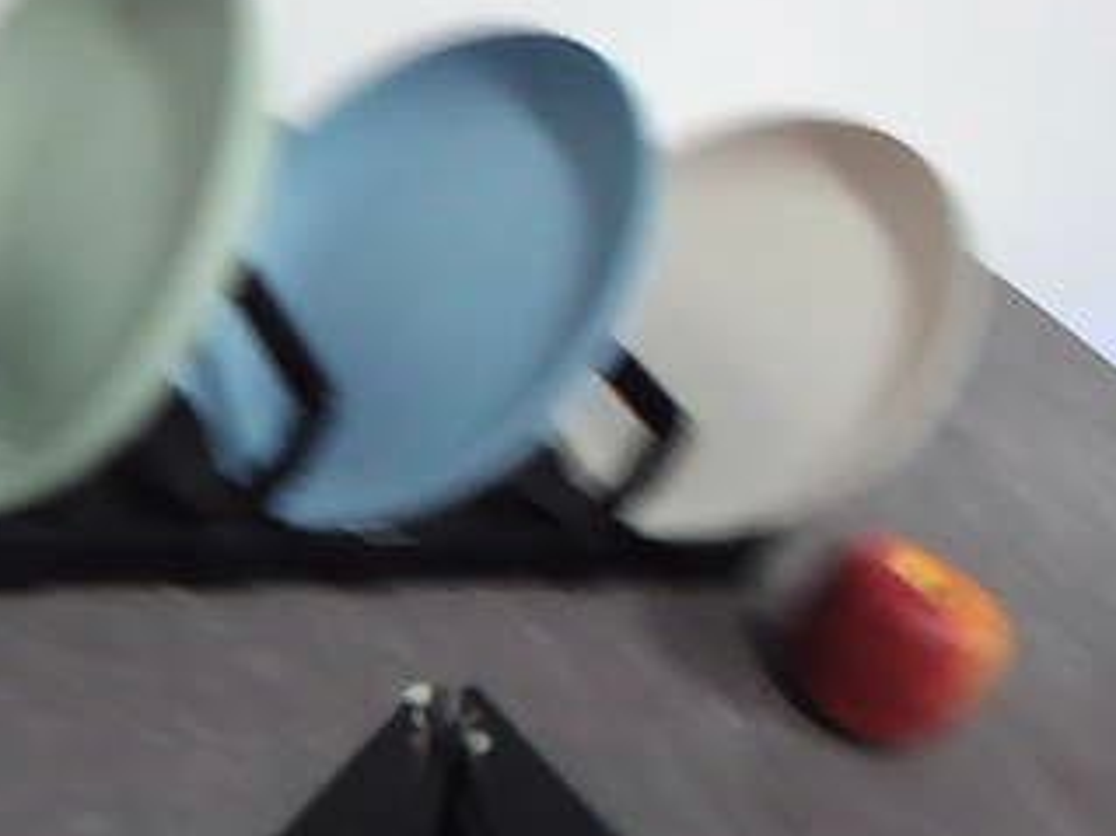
Width of the apple please. No need to be exact. 7 cm
how far away is the apple from the camera in this shot
No need to be exact. That's 57 cm.
How far away from the viewer does the blue plate at (463, 211) sit? No need to be exact. Maybe 54 cm.
